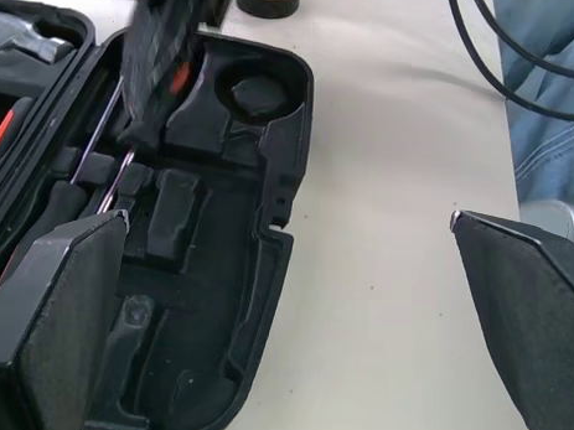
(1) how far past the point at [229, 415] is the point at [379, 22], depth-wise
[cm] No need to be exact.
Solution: 20
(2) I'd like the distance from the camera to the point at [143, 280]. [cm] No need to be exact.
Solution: 24
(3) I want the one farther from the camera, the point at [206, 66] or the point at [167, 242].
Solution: point at [206, 66]
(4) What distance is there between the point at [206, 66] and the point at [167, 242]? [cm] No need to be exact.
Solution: 13
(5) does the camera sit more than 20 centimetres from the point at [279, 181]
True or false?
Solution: True
